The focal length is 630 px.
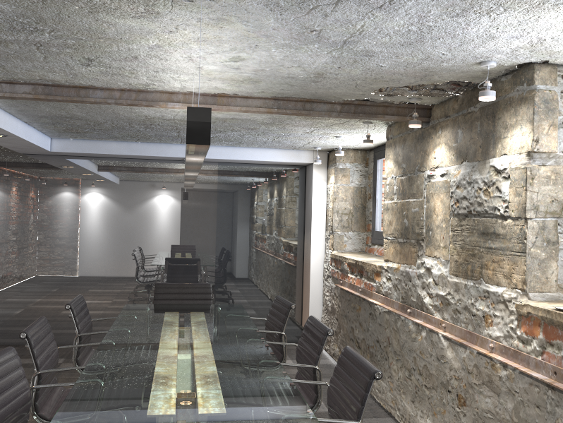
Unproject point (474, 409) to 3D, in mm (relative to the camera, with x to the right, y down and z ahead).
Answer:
(997, 1025, 3210)

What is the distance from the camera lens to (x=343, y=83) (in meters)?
3.38

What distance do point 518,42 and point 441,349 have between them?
190 centimetres

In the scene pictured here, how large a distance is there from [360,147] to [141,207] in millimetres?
2454

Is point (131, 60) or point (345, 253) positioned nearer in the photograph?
point (131, 60)

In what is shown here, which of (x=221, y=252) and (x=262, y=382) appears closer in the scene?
(x=262, y=382)

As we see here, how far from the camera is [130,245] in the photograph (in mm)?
6839

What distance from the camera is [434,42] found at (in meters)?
2.54

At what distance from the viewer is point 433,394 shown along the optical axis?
12.4 feet

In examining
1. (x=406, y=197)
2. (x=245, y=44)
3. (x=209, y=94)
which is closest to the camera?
(x=245, y=44)

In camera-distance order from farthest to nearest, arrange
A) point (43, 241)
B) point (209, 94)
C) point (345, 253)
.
point (43, 241) > point (345, 253) > point (209, 94)

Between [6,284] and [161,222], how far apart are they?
1.71 m

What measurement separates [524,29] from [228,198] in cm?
491

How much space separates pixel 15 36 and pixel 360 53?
1.47 metres

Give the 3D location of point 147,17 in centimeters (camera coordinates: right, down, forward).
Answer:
(-50, -73, 235)

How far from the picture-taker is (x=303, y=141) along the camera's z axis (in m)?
6.00

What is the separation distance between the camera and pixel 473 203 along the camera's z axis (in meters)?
3.29

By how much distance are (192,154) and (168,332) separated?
6.20 feet

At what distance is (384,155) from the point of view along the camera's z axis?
19.7ft

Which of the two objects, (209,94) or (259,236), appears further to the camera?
(259,236)

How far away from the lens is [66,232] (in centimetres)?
673

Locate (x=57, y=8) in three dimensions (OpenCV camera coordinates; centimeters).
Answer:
(-81, -73, 229)

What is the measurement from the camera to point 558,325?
2522 mm
